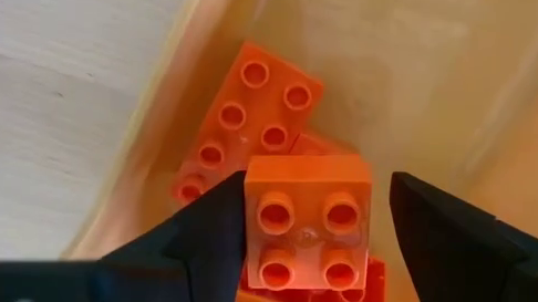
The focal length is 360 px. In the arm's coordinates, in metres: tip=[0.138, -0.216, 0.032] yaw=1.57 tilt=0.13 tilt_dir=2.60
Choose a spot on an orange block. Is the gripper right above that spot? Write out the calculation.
Orange block: pixel (306, 190)
Going straight down, the gripper lands at: (320, 191)
Error right in the image ≈ -0.007 m
Error up in the image ≈ 0.008 m
Image right, in the arm's axes = (cos(yaw), sin(yaw)) = (cos(1.57), sin(1.57)) = (0.001, 1.000)
Image up, in the arm's axes = (-sin(yaw), cos(yaw)) = (-1.000, 0.001)
Move = error right × image right + error up × image up = -0.007 × (0.001, 1.000) + 0.008 × (-1.000, 0.001) = (-0.008, -0.007) m
Goal = tip + move = (0.138, -0.216) + (-0.008, -0.007) = (0.130, -0.223) m
Length of the move = √((-0.008)² + (-0.007)²) = 0.011 m
Lined up (within 0.02 m)? 0.011 < 0.02, so yes
